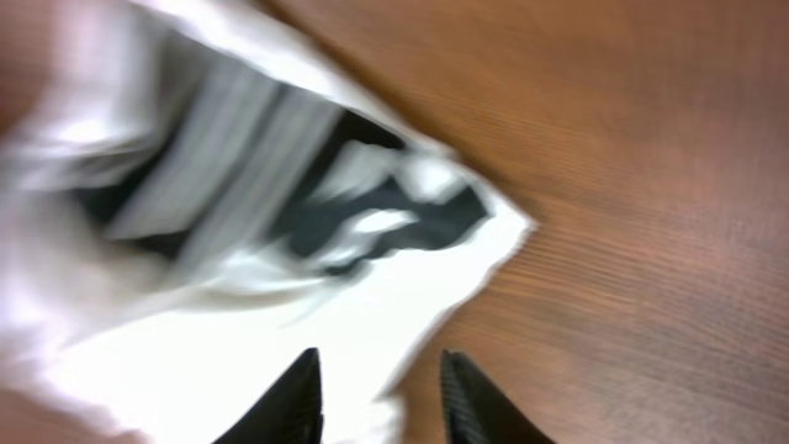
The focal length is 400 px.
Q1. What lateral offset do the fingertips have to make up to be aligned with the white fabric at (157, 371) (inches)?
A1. 5.4 inches left

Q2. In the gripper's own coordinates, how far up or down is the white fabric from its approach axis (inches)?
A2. 4.1 inches down

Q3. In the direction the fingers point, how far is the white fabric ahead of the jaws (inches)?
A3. approx. 4.0 inches

